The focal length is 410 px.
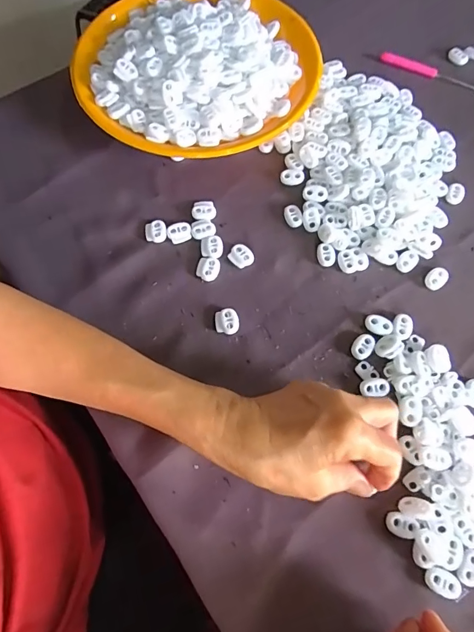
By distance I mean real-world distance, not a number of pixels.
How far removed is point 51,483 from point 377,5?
25.14 inches

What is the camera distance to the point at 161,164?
400 millimetres

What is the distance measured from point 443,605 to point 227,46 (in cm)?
48.7

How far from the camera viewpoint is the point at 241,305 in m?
0.347

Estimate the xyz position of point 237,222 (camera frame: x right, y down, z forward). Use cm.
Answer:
(-0.1, -8.6, 37.5)

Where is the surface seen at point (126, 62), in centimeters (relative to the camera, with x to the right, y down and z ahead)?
(-10.5, -23.9, 37.8)

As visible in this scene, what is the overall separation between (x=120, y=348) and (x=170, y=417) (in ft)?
0.208

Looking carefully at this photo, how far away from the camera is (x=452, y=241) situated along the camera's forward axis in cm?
37.9

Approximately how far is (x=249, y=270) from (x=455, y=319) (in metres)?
0.178

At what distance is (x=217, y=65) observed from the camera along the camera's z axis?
0.380 metres

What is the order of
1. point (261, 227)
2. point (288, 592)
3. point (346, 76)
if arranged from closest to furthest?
1. point (288, 592)
2. point (261, 227)
3. point (346, 76)

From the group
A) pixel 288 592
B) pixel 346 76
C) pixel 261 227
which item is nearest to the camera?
pixel 288 592

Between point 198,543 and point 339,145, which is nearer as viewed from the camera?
point 198,543

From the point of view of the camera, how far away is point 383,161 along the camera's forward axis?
1.295 ft

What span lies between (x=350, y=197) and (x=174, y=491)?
294 millimetres

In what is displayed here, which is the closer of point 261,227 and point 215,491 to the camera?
point 215,491

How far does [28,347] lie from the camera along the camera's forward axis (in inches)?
9.81

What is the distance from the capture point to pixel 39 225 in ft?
1.236

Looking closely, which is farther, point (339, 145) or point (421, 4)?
point (421, 4)

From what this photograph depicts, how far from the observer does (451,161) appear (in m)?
0.409

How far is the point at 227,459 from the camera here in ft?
0.789

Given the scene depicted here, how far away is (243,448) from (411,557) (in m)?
0.151

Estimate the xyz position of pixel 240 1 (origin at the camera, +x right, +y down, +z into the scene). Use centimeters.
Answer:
(0.3, -34.3, 44.3)
